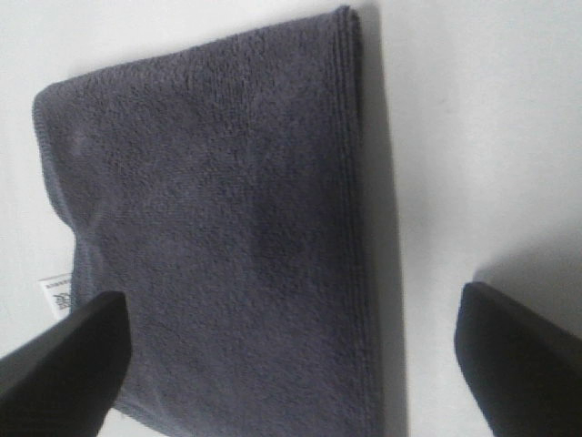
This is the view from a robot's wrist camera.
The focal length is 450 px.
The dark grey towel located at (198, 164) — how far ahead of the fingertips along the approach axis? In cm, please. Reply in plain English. The dark grey towel located at (198, 164) lies ahead of the gripper tips, along the gripper axis, by 3.4cm.
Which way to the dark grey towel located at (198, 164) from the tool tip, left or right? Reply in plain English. To bring the tool in line with the dark grey towel located at (198, 164), nudge it left.
